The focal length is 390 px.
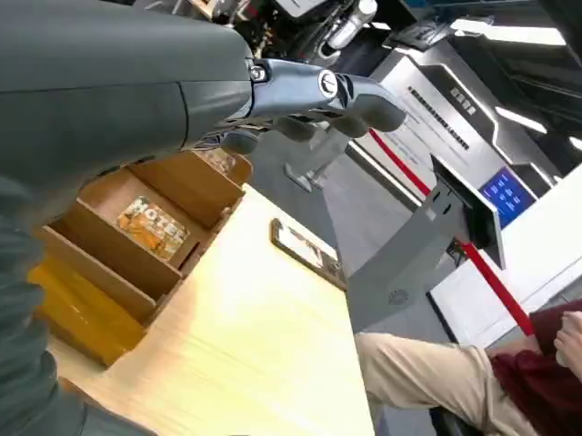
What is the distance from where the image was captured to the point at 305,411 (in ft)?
1.218

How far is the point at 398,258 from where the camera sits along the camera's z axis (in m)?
1.503

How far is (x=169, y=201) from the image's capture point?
373 millimetres

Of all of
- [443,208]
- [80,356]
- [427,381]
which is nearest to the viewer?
[80,356]

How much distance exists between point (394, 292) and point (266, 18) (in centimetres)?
149.3

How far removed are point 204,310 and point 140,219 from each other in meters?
0.113

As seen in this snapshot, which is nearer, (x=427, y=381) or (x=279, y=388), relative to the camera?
(x=279, y=388)

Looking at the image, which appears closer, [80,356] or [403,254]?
[80,356]

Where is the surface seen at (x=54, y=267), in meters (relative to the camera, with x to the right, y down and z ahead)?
(-0.159, 0.033, 0.267)

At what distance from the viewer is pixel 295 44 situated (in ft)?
6.438

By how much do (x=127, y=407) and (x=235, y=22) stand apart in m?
2.115

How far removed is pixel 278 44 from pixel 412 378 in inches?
66.26

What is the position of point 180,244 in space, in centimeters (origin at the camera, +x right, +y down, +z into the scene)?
(-9.6, 2.4, 34.5)

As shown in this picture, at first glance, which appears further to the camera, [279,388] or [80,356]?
[279,388]

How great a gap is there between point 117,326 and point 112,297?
21 mm

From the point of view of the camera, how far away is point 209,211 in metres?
0.375

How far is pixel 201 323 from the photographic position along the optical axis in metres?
0.370

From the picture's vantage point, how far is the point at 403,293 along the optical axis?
5.020 feet

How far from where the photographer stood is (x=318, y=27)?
1.903m

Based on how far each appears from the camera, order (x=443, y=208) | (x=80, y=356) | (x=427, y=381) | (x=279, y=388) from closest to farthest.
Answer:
(x=80, y=356)
(x=279, y=388)
(x=427, y=381)
(x=443, y=208)

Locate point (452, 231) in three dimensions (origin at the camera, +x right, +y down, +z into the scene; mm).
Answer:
(601, 49, 1423)

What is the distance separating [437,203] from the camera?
1.485 meters

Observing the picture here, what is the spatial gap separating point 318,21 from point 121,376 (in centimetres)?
197.4
